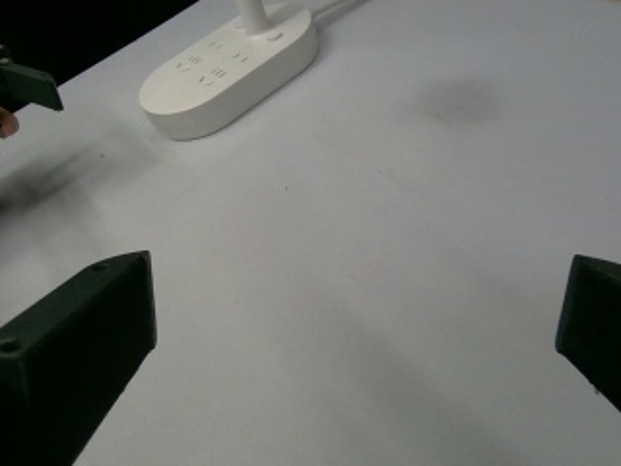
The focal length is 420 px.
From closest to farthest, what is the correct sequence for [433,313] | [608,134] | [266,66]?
[433,313] < [608,134] < [266,66]

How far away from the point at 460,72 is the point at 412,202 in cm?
13.5

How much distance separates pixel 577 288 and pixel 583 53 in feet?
0.983

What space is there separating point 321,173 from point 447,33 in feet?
0.601

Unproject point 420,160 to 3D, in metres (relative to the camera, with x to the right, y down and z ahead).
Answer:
(0.074, -0.049, 0.284)

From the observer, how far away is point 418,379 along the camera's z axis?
7.89 inches

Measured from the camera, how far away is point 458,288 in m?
0.223

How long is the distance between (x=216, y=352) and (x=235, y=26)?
12.48 inches

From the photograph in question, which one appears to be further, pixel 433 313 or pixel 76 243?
pixel 76 243

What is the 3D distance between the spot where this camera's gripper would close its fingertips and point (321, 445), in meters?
0.123

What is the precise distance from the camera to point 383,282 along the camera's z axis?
0.776ft

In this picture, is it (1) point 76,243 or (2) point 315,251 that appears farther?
(1) point 76,243

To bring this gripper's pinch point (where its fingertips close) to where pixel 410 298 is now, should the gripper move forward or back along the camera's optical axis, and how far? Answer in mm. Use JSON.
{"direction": "forward", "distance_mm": 114}

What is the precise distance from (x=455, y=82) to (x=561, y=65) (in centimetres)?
7.4

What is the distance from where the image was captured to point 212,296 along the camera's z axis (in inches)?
10.33

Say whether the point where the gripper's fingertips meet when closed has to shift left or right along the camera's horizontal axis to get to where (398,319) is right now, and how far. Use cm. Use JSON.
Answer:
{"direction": "right", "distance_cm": 3.7}

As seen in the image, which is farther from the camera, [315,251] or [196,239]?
[196,239]

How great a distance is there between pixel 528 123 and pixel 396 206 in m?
0.108

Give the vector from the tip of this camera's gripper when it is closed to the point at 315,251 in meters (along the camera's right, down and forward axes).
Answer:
(-0.006, 0.005, 0.149)

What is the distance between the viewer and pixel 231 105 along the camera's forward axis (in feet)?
1.170

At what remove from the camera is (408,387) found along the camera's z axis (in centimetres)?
19.9

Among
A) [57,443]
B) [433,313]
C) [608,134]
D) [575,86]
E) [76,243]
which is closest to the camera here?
[57,443]

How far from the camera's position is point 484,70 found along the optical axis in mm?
322

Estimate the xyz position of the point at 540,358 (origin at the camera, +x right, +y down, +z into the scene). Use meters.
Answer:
(0.105, 0.057, 0.192)

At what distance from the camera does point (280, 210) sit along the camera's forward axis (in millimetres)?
290

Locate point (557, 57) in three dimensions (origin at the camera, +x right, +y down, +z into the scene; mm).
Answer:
(183, -130, 309)

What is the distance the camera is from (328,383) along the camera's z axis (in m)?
0.211
